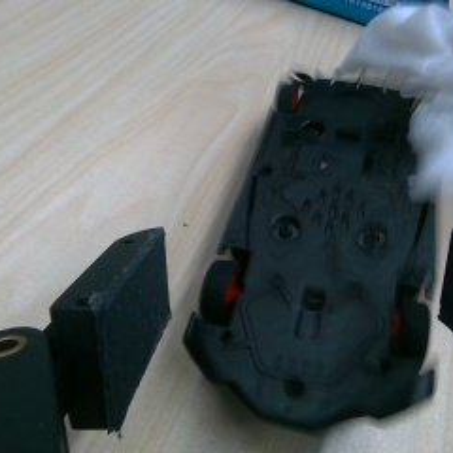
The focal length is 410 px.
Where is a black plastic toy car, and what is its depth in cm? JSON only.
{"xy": [306, 335], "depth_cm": 10.0}
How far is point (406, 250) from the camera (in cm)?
11.3
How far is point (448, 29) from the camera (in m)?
0.148
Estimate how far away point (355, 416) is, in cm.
9.3
